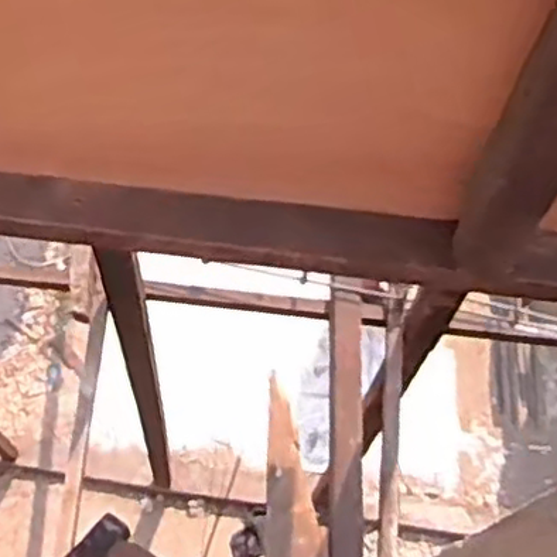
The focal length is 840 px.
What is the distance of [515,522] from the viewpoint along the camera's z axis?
2497 mm

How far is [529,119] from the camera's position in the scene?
43.3 centimetres

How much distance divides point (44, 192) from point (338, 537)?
3.718 ft

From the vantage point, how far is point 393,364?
5.616ft

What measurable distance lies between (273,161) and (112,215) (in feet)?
0.405

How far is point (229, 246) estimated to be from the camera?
1.915 feet

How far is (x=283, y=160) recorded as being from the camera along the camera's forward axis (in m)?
0.522

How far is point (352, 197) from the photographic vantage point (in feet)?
1.786

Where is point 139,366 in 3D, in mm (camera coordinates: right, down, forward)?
(-339, 213, 2022)

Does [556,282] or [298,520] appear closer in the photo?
[556,282]

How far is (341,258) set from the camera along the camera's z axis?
1.913ft

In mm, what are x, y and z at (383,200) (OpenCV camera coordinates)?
(65, -50, 544)

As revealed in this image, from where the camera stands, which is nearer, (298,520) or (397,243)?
(397,243)

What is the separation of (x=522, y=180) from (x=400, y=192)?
0.091 meters

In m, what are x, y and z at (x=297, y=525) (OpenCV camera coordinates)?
(0.029, 0.438, 1.545)

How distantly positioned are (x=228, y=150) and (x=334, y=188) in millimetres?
71

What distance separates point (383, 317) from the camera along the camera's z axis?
5.664 feet

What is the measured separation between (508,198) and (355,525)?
115.3 cm

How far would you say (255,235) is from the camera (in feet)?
1.908

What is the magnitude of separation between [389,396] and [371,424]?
3.71 inches
